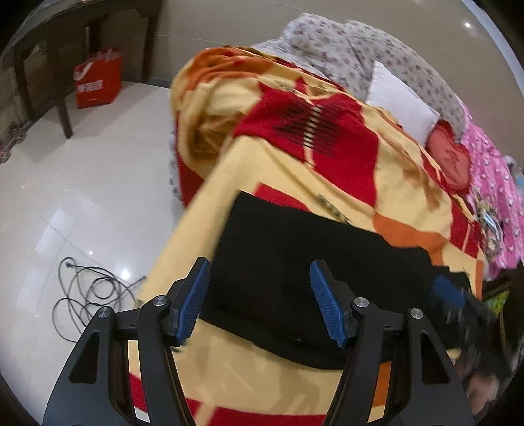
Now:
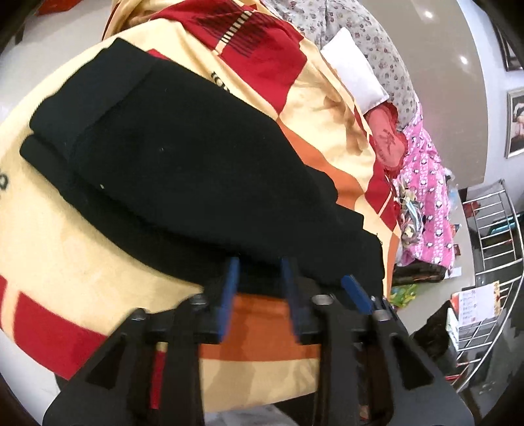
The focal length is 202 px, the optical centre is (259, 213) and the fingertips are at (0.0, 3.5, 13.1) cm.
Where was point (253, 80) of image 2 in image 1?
[345, 182]
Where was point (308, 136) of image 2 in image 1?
[399, 215]
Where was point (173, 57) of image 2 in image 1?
[280, 188]
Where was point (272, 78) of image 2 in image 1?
[359, 172]
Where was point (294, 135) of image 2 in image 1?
[388, 221]
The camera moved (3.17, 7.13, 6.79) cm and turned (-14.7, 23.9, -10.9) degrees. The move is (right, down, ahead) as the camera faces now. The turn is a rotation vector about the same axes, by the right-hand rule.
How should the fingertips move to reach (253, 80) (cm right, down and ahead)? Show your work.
In image 1: (345, 182)
Lens distortion: too large to triangulate
Depth: about 23.1 cm
Right of the camera: about -0.8 cm
Down from the camera: about -18.0 cm
From the fingertips = (right, down, depth) - fingertips = (-0.8, -18.0, 23.1) - (0.0, 3.5, 13.1) = (-0.8, -21.5, 10.0) cm
Between the fingers? no
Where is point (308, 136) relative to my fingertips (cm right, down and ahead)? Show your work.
In image 1: (399, 215)
Lens distortion: too large to triangulate
Depth: about 28.7 cm
Right of the camera: about 7.6 cm
Down from the camera: about -11.8 cm
From the fingertips = (right, down, depth) - fingertips = (7.6, -11.8, 28.7) - (0.0, 3.5, 13.1) = (7.6, -15.3, 15.6) cm
Between the fingers? no
